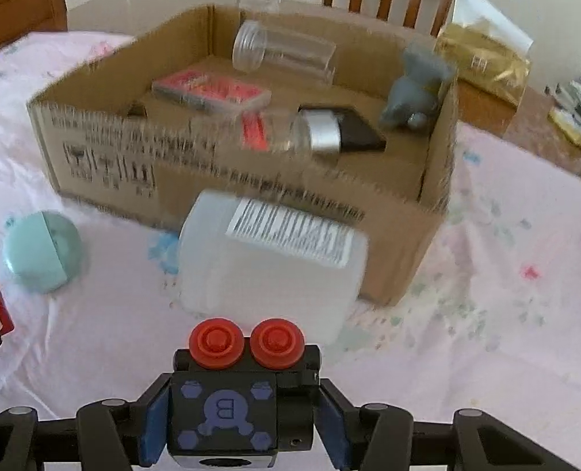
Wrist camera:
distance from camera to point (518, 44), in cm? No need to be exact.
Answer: It's roughly 43 cm from the lens.
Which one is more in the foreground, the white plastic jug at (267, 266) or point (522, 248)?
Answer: The white plastic jug at (267, 266) is in front.
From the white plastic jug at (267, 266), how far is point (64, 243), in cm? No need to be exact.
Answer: Approximately 13 cm.
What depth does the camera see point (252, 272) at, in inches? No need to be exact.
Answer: It's about 8 in away.
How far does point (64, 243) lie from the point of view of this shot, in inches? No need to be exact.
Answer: The depth is 9 in.
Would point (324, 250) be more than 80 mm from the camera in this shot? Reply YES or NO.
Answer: YES
